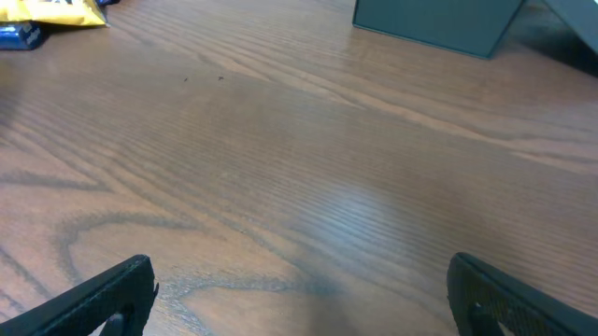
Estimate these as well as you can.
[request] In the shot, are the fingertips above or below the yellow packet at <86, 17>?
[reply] below
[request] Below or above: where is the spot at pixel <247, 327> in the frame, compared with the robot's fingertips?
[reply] below
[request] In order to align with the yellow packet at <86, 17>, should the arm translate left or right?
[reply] left
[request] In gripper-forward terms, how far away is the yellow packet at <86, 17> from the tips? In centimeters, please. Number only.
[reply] 34.4
